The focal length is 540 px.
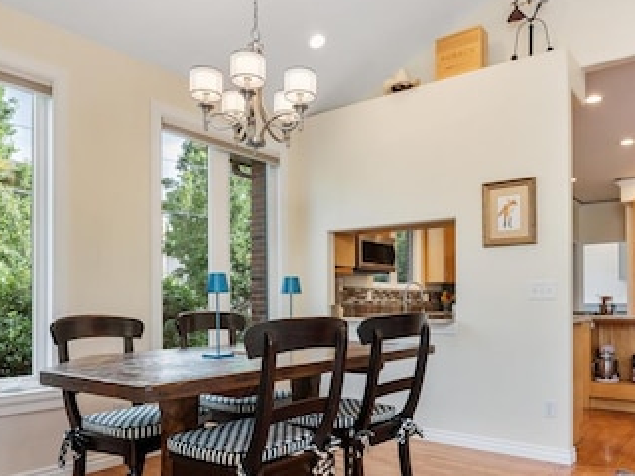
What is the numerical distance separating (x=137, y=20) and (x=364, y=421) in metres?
2.82

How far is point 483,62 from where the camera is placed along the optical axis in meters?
4.10

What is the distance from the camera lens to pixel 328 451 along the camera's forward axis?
2.08 meters

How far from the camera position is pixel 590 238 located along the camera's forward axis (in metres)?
8.41

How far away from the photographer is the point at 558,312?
11.1 feet

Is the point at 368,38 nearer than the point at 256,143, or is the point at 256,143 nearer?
the point at 256,143

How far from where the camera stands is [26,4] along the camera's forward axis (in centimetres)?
327

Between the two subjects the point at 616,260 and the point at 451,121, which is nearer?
the point at 451,121

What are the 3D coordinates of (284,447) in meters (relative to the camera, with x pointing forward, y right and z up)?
(1.93, -0.12, -0.77)

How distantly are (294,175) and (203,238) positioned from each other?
1098 millimetres

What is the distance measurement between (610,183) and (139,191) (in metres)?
6.32

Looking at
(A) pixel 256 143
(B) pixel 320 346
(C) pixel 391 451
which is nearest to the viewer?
(B) pixel 320 346

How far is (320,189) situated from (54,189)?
2.17m

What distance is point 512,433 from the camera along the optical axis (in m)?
3.49

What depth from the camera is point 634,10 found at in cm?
359

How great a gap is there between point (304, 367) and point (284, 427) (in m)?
0.26

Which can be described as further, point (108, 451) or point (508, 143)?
point (508, 143)

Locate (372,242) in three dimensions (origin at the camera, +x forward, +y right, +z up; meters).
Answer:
(5.13, 0.53, -0.07)

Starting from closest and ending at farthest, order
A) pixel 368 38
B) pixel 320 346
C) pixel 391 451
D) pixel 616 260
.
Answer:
1. pixel 320 346
2. pixel 391 451
3. pixel 368 38
4. pixel 616 260

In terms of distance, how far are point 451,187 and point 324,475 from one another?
2568 millimetres

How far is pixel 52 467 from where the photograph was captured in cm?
308

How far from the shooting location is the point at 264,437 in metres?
1.80

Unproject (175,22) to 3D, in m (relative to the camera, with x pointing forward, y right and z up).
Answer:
(3.72, -0.89, 1.35)
